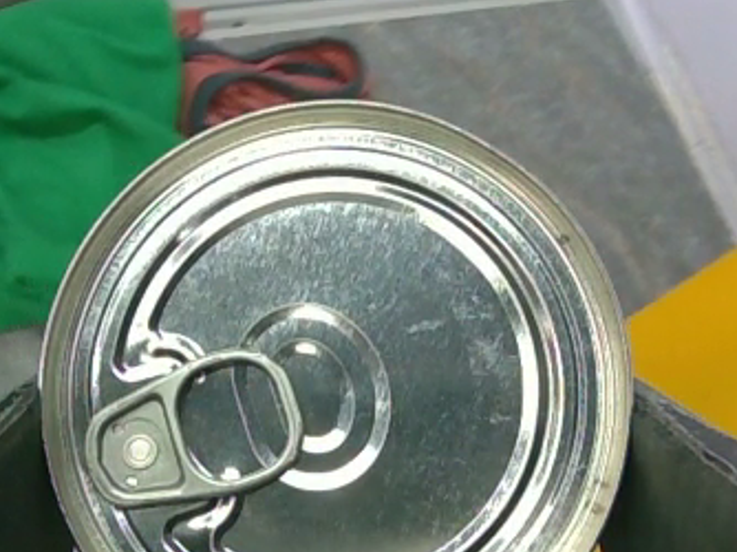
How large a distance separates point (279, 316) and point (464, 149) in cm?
3.7

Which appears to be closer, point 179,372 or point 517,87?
point 179,372

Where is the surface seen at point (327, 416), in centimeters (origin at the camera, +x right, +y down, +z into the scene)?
(-0.6, 2.0, 12.5)

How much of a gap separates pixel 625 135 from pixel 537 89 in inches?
3.54

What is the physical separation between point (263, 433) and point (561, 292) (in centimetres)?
4.8

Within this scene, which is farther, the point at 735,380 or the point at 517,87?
the point at 517,87

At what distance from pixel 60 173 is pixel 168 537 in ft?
1.516

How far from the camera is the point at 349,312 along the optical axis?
0.126 metres

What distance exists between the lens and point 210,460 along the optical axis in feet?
0.404

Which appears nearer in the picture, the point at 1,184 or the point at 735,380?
the point at 735,380

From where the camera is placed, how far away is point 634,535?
12.1 cm

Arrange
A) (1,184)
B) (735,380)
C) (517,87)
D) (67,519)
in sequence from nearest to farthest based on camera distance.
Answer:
(67,519), (735,380), (1,184), (517,87)

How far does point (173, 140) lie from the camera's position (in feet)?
1.878

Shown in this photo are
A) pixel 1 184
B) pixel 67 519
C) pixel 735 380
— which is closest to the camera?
pixel 67 519

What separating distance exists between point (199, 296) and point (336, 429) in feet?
0.091

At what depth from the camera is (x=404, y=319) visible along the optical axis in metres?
0.126

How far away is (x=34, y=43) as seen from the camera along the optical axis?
55.0 cm

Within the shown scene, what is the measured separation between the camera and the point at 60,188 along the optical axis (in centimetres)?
53.8

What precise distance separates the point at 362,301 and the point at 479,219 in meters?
0.021

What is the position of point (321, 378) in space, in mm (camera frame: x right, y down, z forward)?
(-7, 15, 125)

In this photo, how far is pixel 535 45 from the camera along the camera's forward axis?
0.787 m

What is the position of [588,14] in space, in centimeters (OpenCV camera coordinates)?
(20.9, -24.9, 82.7)

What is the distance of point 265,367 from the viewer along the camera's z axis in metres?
0.124
